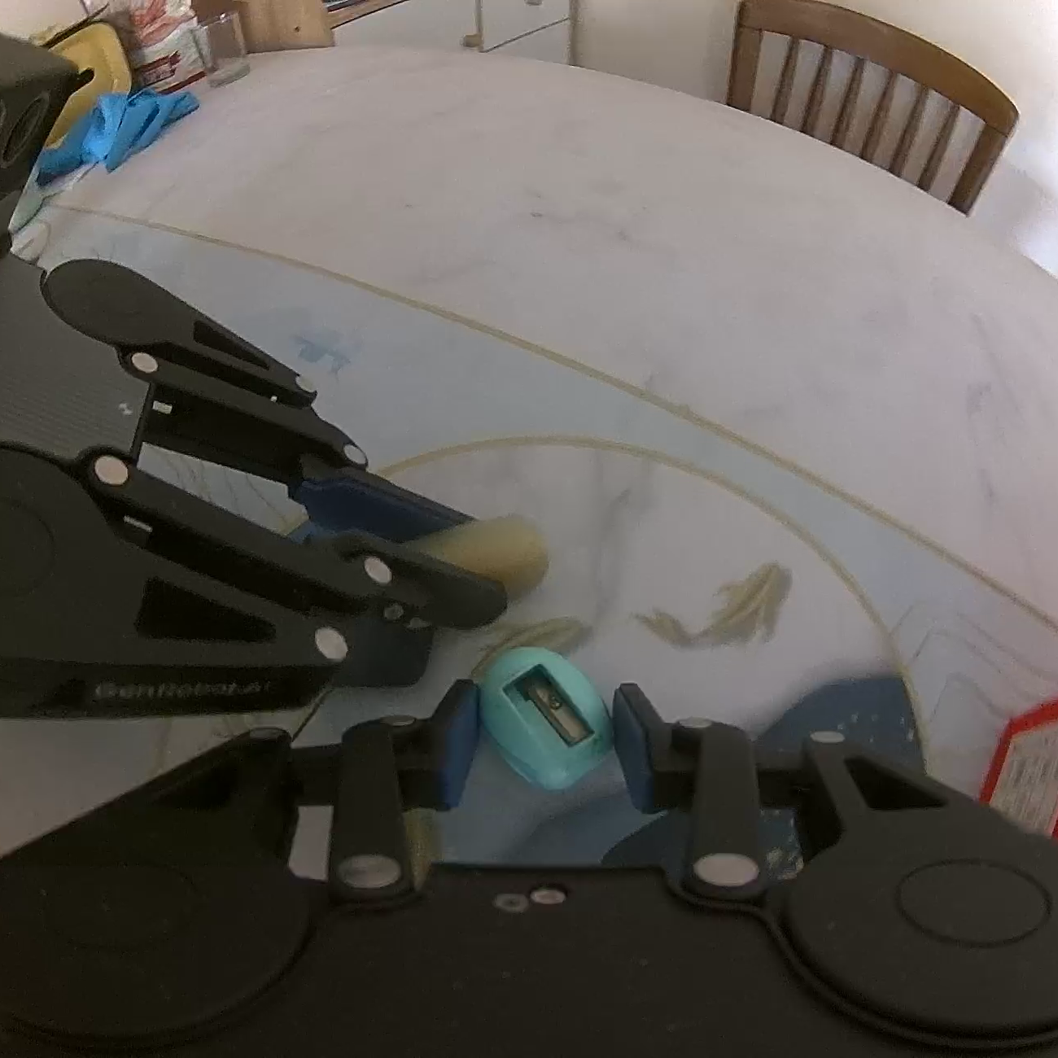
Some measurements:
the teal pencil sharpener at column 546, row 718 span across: 3.4 centimetres
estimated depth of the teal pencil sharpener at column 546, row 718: 13.8 centimetres
